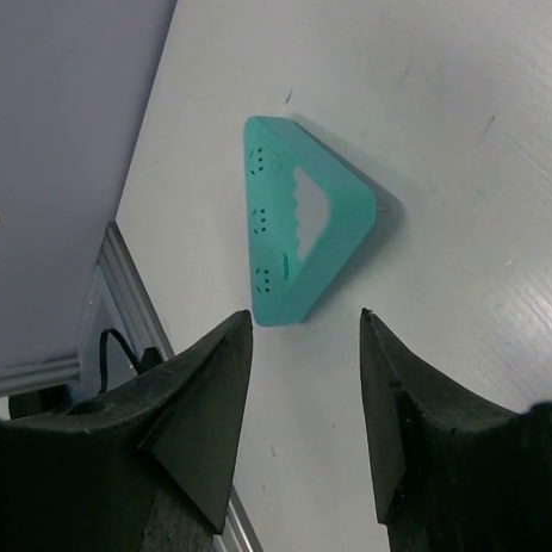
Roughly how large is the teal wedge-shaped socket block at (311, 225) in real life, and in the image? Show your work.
Actual size ≈ 11.4 cm
Edges: (308, 134), (314, 302)
Apparent size = √((314 - 308)² + (302 - 134)²) = 168 px
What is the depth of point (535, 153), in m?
0.219
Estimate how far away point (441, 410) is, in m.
0.072
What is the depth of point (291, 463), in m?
0.371
